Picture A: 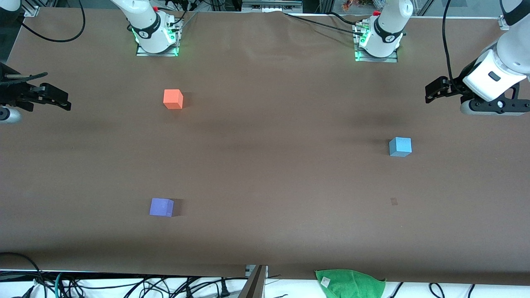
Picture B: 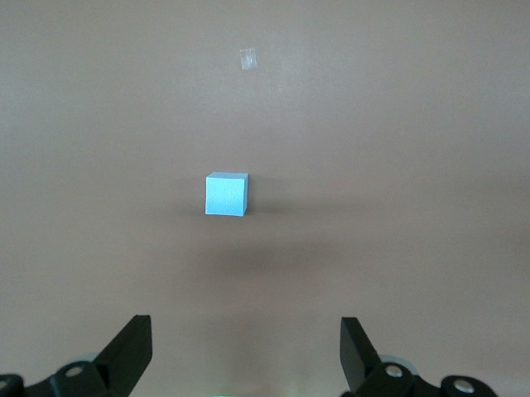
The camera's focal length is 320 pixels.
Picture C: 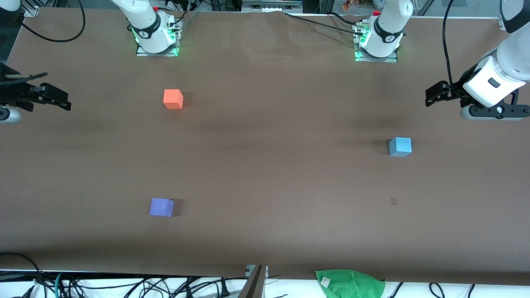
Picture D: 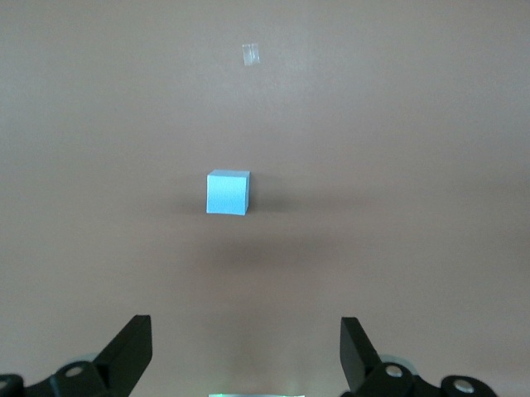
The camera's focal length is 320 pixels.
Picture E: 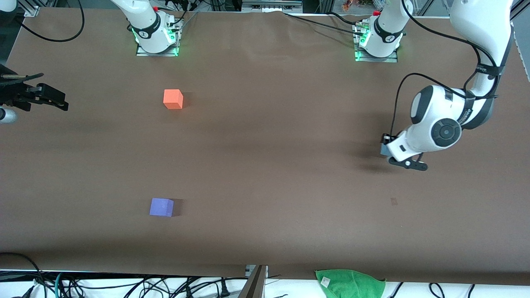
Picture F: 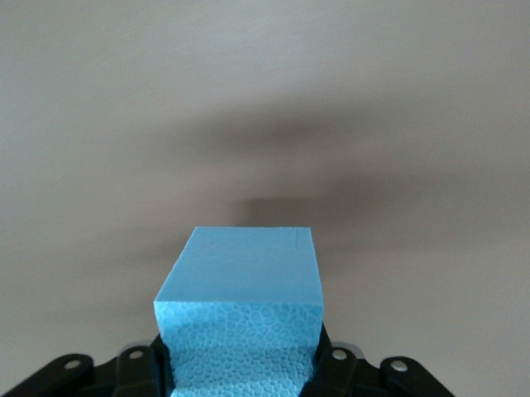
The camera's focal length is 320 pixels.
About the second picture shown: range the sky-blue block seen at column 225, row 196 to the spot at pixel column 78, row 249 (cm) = 31.2
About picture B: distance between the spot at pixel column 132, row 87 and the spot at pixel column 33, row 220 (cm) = 29.9
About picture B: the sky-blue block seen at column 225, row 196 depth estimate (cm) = 48.1
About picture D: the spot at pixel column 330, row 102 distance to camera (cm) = 50.3
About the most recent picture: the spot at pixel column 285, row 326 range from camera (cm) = 11.8
